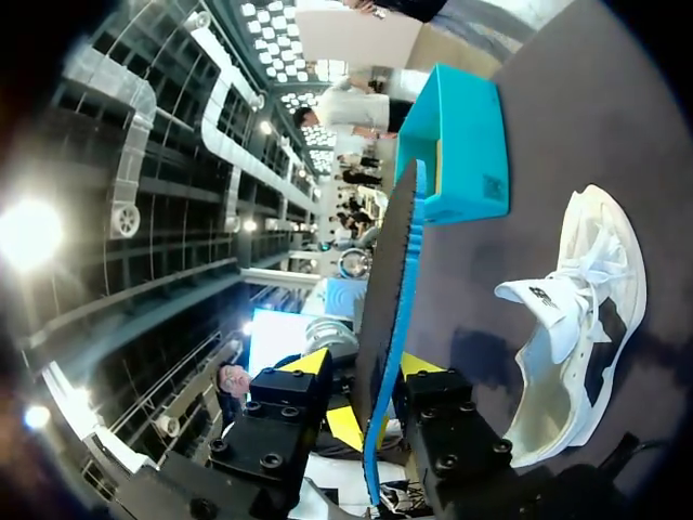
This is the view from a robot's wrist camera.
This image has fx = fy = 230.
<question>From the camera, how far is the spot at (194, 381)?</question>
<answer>4.11 m.</answer>
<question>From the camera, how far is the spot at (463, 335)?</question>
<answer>0.46 m.</answer>
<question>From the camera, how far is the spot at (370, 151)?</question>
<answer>6.61 m.</answer>
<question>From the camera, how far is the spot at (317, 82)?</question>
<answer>5.51 m.</answer>
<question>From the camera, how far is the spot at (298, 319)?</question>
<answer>1.92 m.</answer>
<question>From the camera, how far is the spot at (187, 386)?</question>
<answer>3.84 m.</answer>
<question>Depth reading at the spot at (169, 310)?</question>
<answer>3.59 m.</answer>
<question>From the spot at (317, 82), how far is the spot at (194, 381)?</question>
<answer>9.44 m.</answer>
